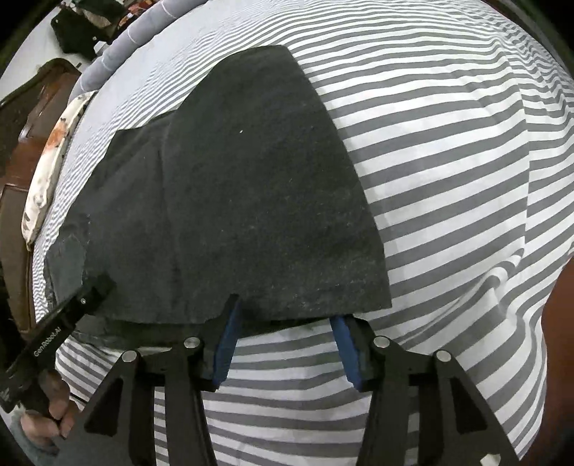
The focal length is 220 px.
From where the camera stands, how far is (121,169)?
0.194m

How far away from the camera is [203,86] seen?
0.515 ft

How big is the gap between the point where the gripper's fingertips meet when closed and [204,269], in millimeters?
59

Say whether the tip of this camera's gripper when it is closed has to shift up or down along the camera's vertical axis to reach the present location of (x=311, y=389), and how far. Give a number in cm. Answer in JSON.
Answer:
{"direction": "down", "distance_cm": 4.9}

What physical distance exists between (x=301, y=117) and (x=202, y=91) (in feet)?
0.372

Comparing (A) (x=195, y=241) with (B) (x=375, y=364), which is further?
(A) (x=195, y=241)

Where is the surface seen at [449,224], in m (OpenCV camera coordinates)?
(0.089, -0.010, 0.096)

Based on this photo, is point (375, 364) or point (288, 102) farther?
point (288, 102)

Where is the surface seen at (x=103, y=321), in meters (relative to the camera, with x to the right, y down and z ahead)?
(-0.191, 0.082, 0.162)

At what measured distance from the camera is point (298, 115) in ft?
0.393

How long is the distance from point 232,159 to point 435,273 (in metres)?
0.139

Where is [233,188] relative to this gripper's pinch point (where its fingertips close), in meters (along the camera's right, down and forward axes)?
(-0.033, -0.070, 0.003)

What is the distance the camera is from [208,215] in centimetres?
13.8

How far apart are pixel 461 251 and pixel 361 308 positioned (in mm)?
65

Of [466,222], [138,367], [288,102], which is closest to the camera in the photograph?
[138,367]

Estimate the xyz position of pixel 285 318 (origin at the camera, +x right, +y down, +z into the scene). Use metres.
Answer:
(0.000, 0.040, 0.112)

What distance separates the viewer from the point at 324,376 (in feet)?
0.355

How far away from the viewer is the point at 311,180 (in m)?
0.113

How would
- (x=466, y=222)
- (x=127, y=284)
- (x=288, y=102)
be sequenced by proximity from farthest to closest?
1. (x=127, y=284)
2. (x=288, y=102)
3. (x=466, y=222)

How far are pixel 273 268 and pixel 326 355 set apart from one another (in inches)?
2.30

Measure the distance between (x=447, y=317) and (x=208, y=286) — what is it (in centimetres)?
14.3

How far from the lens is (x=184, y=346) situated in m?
0.074

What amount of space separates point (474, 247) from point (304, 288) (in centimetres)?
9.9

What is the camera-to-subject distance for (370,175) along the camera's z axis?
0.377ft

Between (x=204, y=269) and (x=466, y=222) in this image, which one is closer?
(x=466, y=222)

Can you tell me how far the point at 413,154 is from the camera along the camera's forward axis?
0.354ft

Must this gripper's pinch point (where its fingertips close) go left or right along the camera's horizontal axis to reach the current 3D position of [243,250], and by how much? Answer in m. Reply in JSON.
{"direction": "left", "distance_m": 0.026}
